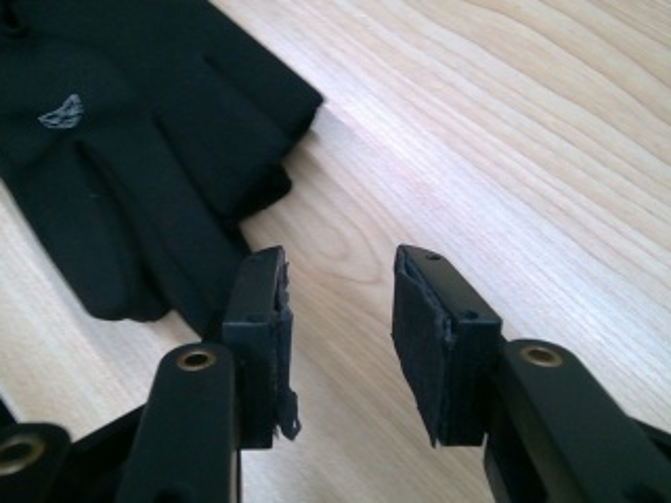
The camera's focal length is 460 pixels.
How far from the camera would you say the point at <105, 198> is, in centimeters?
14.8 cm
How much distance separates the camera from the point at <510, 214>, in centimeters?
16.1 cm
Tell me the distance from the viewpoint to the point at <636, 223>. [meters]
0.160 m
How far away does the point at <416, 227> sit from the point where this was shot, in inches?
6.3 in
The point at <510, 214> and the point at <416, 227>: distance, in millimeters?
33 mm
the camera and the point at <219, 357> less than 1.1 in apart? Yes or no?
no
